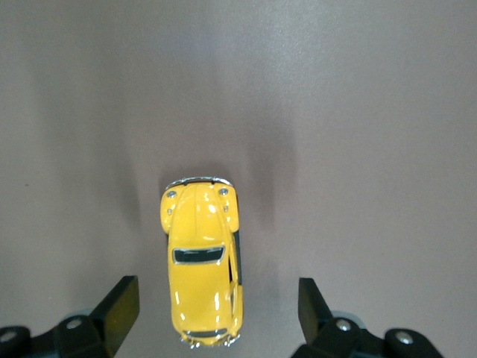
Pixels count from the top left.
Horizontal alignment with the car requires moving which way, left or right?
Left
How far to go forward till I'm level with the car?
0.006 m
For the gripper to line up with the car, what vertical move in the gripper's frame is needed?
Up 0.045 m
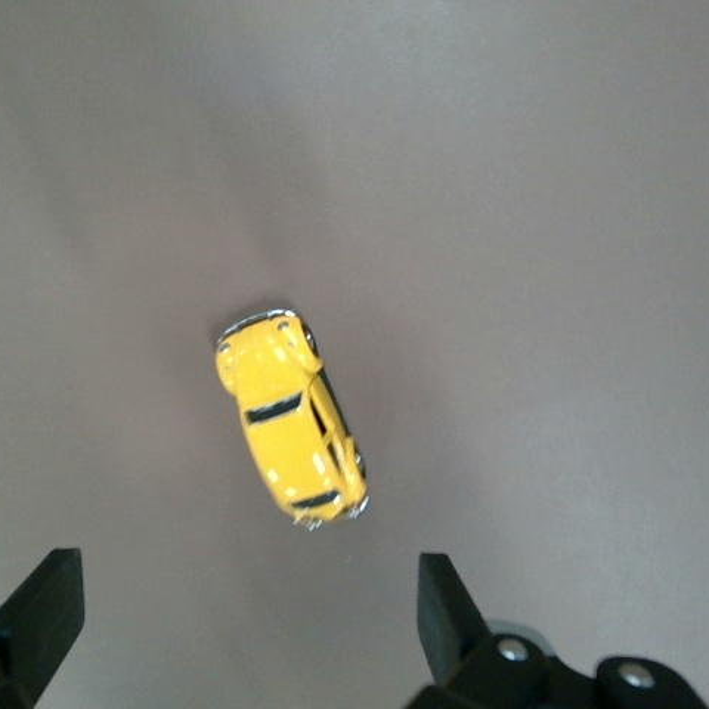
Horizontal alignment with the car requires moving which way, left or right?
Right
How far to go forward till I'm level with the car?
0.100 m
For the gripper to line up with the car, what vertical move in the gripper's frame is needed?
Up 0.002 m
